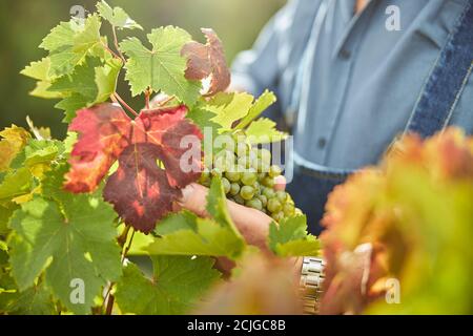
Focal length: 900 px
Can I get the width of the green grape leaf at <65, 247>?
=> 118 mm
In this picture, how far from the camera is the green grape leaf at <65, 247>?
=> 867 mm
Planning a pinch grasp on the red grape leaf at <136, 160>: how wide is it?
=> 131 mm
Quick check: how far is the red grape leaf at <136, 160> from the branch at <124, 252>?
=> 114 mm
